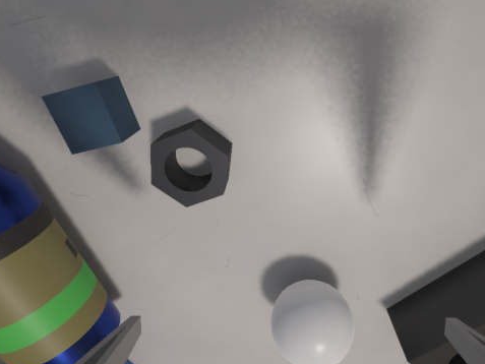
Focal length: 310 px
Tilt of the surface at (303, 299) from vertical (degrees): 10
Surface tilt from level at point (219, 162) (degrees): 0
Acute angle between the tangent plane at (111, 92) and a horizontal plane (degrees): 90
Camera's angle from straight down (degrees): 26
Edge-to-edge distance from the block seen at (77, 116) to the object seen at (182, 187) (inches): 0.4
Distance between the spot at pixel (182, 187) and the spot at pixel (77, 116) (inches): 1.9
